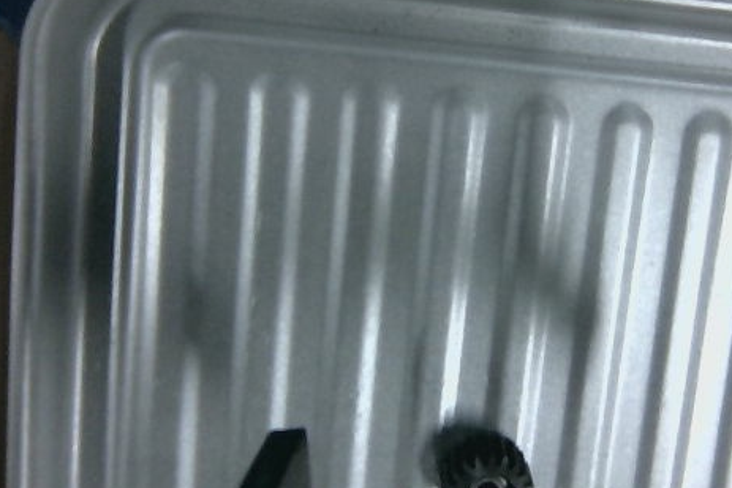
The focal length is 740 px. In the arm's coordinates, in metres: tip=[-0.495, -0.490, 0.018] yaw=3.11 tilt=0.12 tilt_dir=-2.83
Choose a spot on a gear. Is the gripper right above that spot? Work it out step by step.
Gear: at (486, 479)
Where the gripper would land: (504, 407)
Offset right in the image ≈ -0.006 m
Offset up in the image ≈ -0.013 m
Image right, in the arm's axes = (cos(yaw), sin(yaw)) = (cos(3.11), sin(3.11)) = (-1.000, 0.032)
Image up, in the arm's axes = (-sin(yaw), cos(yaw)) = (-0.032, -1.000)
Move = offset right · image right + offset up · image up = -0.006 · (-1.000, 0.032) + (-0.013) · (-0.032, -1.000) = (0.006, 0.013) m
Goal = tip + move = (-0.495, -0.490) + (0.006, 0.013) = (-0.489, -0.477) m
Length of the move = √(0.006² + 0.013²) = 0.014 m
Lined up (within 0.02 m)? 0.014 < 0.02, so yes
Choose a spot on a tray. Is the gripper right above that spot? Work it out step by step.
Tray: at (370, 199)
Where the gripper would land: (504, 407)
Offset right in the image ≈ -0.031 m
Offset up in the image ≈ 0.053 m
Image right, in the arm's axes = (cos(yaw), sin(yaw)) = (cos(3.11), sin(3.11)) = (-1.000, 0.032)
Image up, in the arm's axes = (-sin(yaw), cos(yaw)) = (-0.032, -1.000)
Move = offset right · image right + offset up · image up = -0.031 · (-1.000, 0.032) + 0.053 · (-0.032, -1.000) = (0.029, -0.054) m
Goal = tip + move = (-0.495, -0.490) + (0.029, -0.054) = (-0.466, -0.544) m
Length of the move = √(0.029² + (-0.054)²) = 0.061 m
Lined up (within 0.02 m)? 0.061 ≥ 0.02, so no
